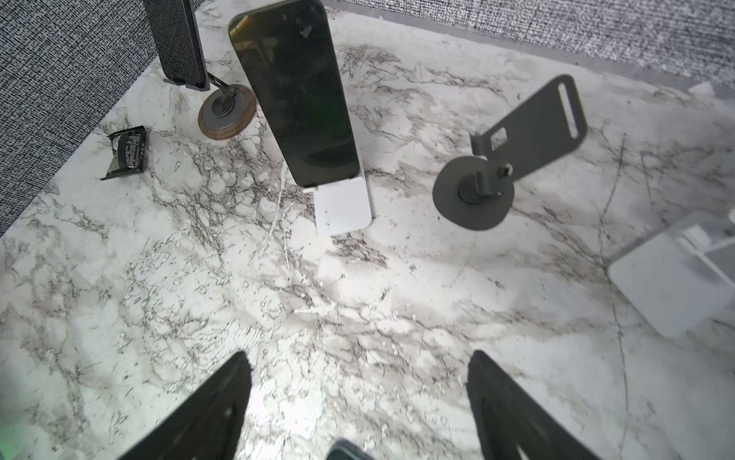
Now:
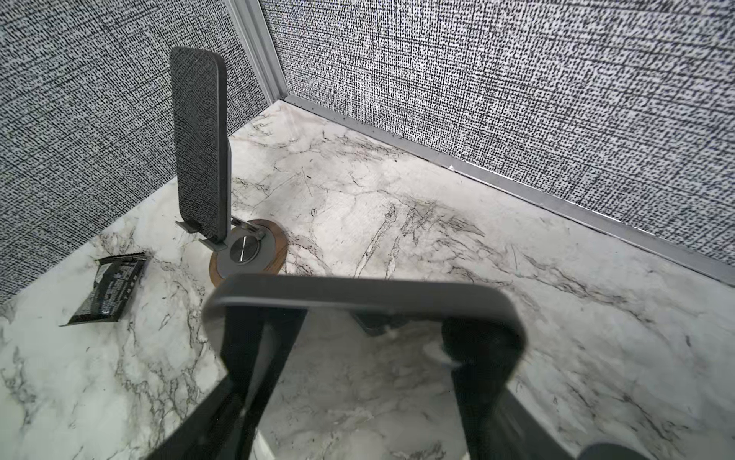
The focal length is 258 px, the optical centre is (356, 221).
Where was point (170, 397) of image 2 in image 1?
[197, 202]
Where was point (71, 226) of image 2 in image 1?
[69, 128]
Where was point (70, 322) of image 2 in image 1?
[107, 176]
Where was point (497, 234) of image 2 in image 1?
[409, 58]
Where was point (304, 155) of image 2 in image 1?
hidden
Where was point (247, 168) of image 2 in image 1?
[208, 49]
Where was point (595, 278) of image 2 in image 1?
[472, 72]
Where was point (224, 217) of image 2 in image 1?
[200, 62]
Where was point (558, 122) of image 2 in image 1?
out of view
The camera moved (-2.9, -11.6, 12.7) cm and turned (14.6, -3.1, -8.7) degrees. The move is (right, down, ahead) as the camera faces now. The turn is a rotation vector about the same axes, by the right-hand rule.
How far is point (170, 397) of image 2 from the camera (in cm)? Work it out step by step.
In image 1: (197, 202)
Lens distortion: small, but non-square pixels can throw off triangulation
Estimated depth ≈ 23.6 cm
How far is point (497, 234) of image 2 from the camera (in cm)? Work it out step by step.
In image 1: (409, 58)
Lens distortion: small, but non-square pixels can throw off triangulation
Estimated depth ≈ 27.6 cm
